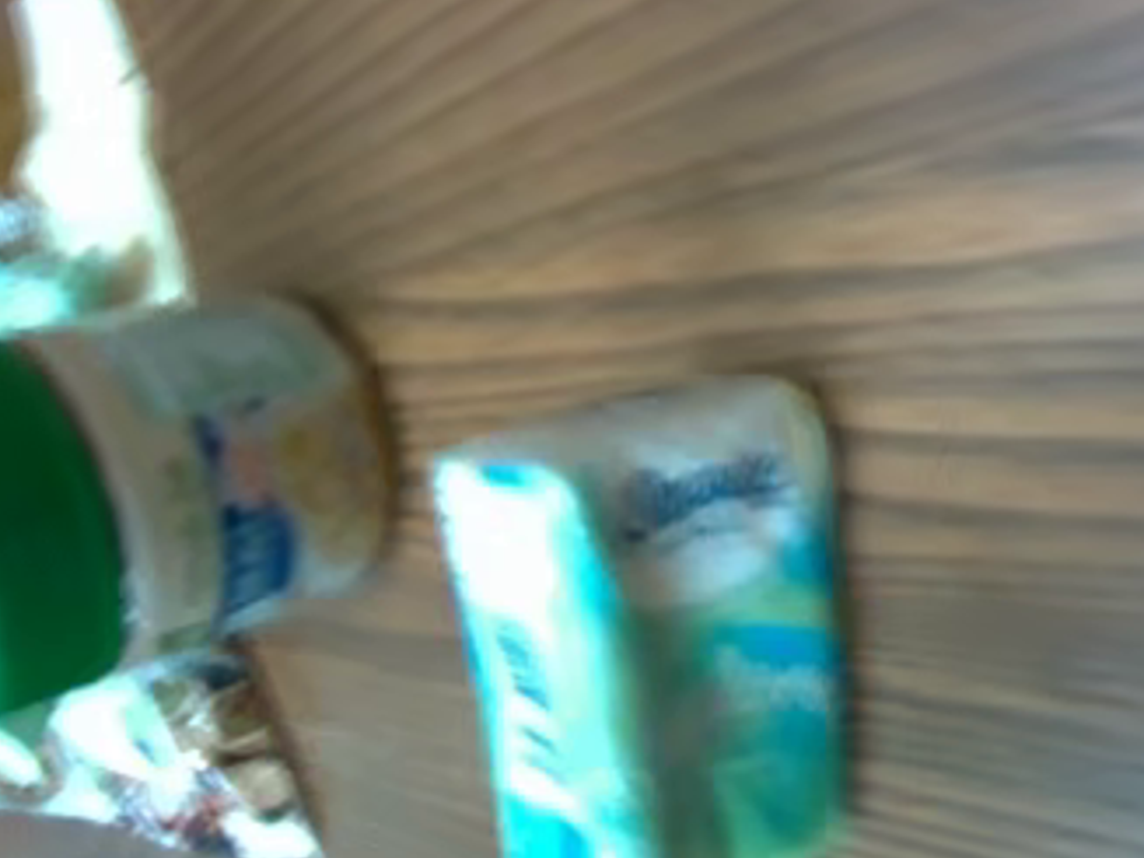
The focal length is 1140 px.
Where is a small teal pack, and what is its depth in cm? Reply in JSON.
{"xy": [638, 516], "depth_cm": 13.4}
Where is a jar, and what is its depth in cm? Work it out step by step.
Position in the image: (106, 485)
Endpoints: (79, 326), (135, 664)
Size in pixels = √((135 - 79)² + (664 - 326)²) = 343 px
Actual size ≈ 6.0 cm
Distance from the camera = focal length · actual size / size in pixels = 1140 · 6.0 / 343 = 19.9 cm
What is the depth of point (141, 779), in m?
0.318
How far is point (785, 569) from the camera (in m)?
0.154
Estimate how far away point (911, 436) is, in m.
0.154
